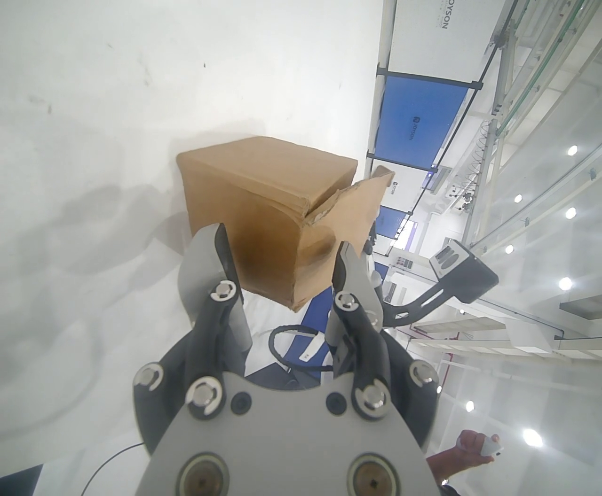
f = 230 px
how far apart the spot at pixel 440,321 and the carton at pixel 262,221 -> 8.71 m
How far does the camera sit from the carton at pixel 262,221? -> 0.11 m
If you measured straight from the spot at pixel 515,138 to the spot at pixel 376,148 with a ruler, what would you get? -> 3.93 m
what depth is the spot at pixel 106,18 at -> 0.07 m
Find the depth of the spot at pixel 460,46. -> 2.07 m
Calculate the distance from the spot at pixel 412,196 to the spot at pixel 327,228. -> 4.98 m
